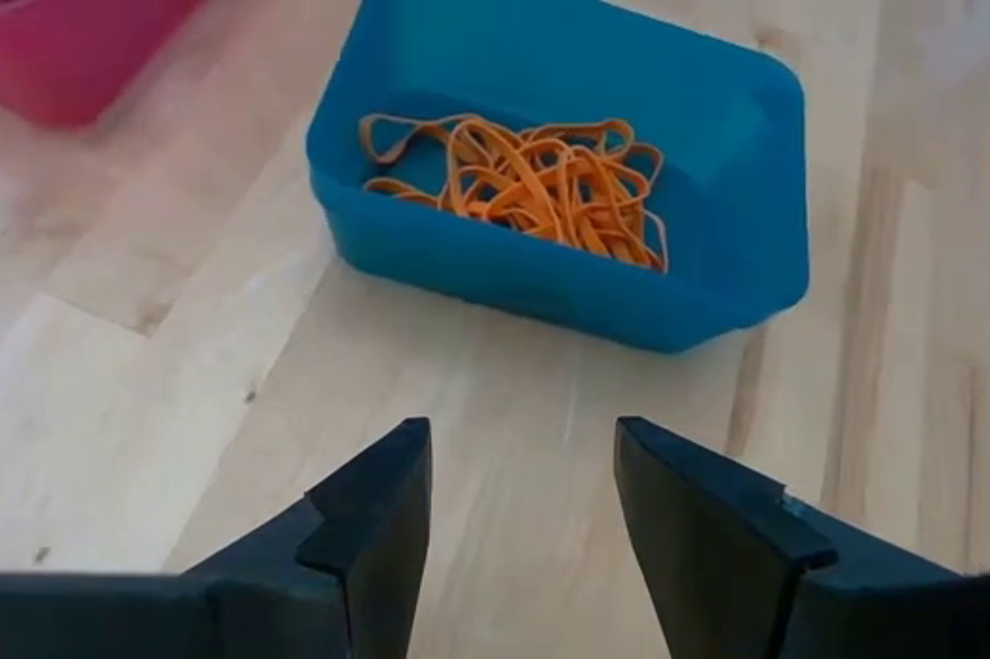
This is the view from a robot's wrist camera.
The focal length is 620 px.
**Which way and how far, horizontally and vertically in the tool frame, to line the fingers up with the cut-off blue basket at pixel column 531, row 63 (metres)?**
0.019 m to the right, then 0.083 m up

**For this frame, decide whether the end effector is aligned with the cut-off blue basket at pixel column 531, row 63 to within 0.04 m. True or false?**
false

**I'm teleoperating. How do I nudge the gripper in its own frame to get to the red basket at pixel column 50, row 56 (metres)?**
0.165 m to the left, then 0.080 m up, then 0.152 m forward

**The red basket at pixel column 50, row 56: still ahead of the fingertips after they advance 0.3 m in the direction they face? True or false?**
false

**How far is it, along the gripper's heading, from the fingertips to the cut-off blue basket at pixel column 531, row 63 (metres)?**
about 0.216 m

